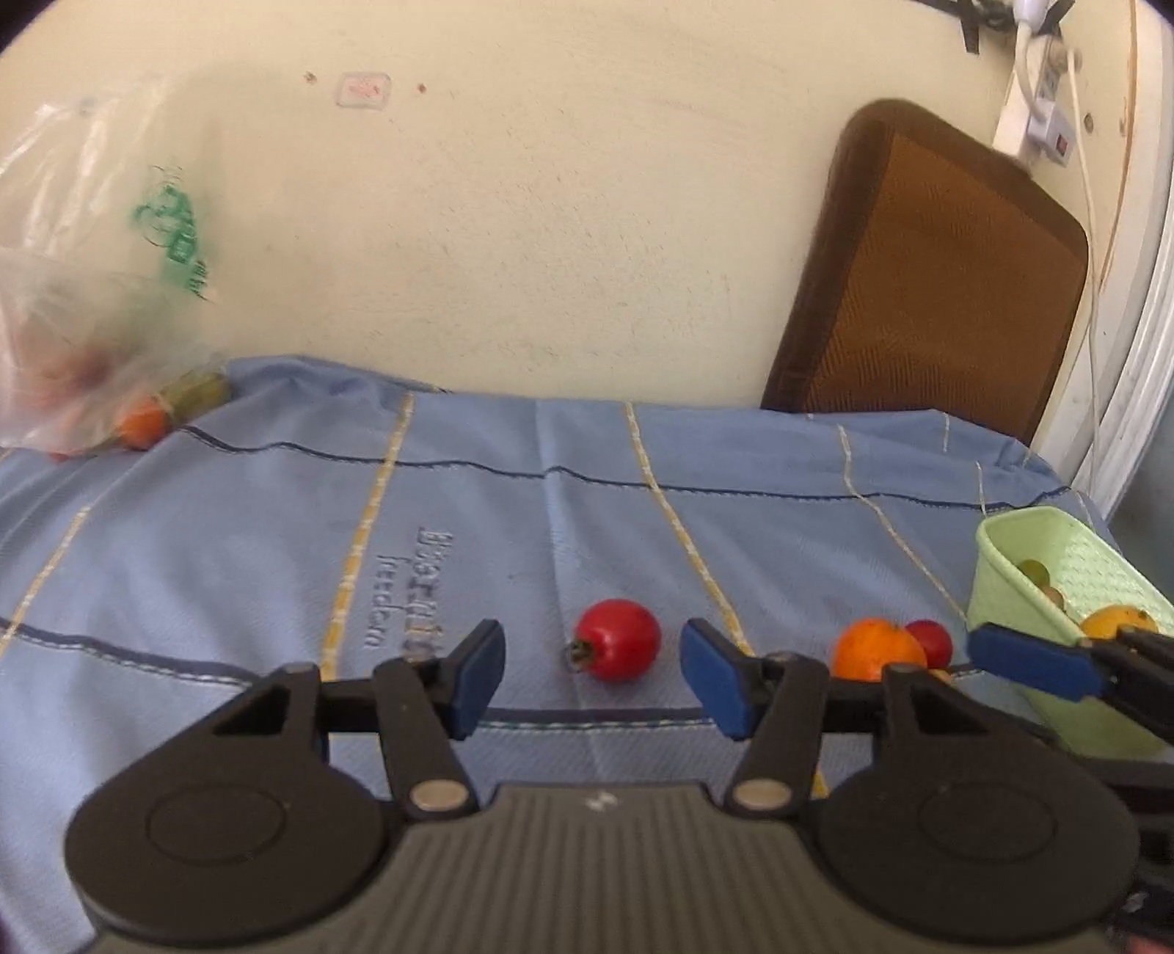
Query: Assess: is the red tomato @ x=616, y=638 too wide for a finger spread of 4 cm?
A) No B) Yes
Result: A
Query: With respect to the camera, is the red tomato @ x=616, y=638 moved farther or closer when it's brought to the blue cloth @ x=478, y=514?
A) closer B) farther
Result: B
